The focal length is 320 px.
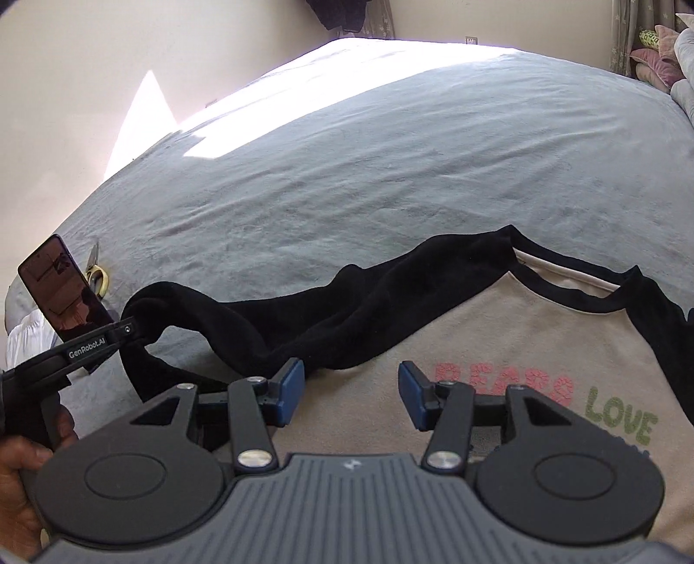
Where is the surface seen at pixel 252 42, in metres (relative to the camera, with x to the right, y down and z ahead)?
(-0.589, -1.484, 1.470)

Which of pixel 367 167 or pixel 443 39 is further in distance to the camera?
pixel 443 39

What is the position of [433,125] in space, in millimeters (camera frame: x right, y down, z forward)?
(144, -279, 491)

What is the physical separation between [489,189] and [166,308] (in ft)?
1.22

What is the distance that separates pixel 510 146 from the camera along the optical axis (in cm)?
41.5

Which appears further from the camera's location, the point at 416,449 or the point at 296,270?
the point at 296,270

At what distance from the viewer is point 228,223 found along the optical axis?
412 mm

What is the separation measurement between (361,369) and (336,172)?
30.0cm

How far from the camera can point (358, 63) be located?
0.89 m

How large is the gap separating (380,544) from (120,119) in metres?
1.72

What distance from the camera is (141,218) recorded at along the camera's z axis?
0.51 metres

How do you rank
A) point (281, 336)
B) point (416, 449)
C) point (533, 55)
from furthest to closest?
point (533, 55)
point (281, 336)
point (416, 449)

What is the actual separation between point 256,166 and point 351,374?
0.41 m

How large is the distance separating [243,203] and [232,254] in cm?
10.3

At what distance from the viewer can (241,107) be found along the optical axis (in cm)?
78.9

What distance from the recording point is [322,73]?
86.4 centimetres

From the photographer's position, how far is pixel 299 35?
1.68 metres

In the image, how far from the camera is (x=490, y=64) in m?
0.74

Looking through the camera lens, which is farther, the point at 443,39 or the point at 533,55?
the point at 443,39

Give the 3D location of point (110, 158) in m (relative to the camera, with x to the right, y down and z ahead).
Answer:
(-1.130, -0.613, 1.119)

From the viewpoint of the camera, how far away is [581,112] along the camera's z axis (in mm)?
480

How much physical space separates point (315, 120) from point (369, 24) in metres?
2.02

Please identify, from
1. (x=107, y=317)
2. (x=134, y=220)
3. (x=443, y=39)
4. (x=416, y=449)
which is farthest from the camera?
(x=443, y=39)
